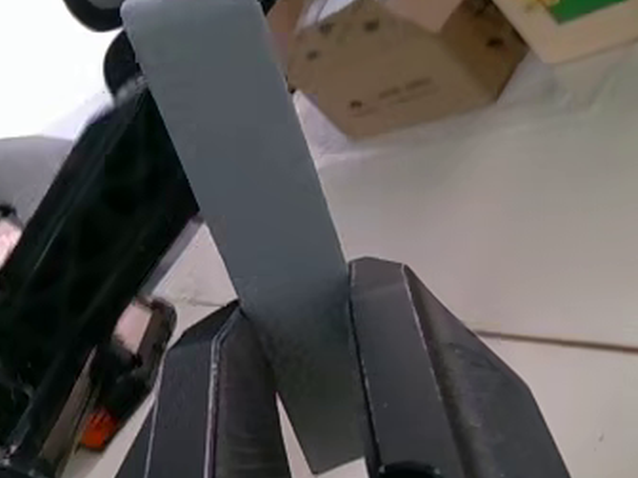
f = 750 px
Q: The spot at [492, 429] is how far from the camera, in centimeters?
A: 6.7 centimeters
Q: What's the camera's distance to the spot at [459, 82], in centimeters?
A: 51.4 centimeters
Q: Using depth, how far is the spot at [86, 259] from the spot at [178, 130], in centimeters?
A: 7.4 centimeters
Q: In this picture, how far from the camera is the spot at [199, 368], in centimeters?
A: 8.4 centimeters
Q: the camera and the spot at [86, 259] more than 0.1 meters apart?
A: yes
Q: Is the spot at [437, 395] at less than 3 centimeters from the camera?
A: no
